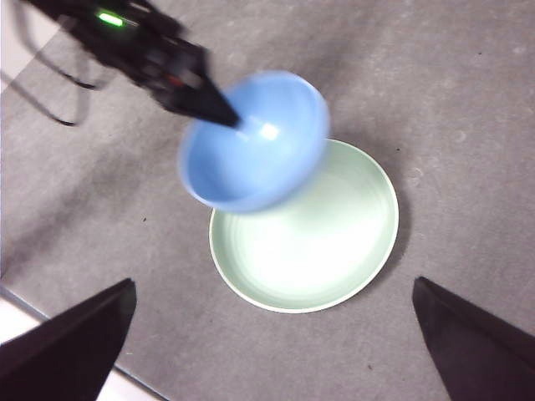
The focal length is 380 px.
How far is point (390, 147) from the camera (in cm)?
42.7
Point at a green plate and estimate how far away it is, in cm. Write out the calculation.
Location: (298, 256)
Opposite edges: (229, 286), (391, 186)
Size in pixels = √((391 - 229)² + (286 - 186)²) = 190 px
Real size ≈ 18.9 cm
Depth = focal length × real size / size in pixels = 380 × 18.9 / 190 = 37.8 cm
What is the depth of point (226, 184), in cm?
35.8
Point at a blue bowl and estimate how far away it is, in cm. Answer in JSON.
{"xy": [242, 169], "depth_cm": 36.6}
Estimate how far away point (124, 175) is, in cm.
52.5
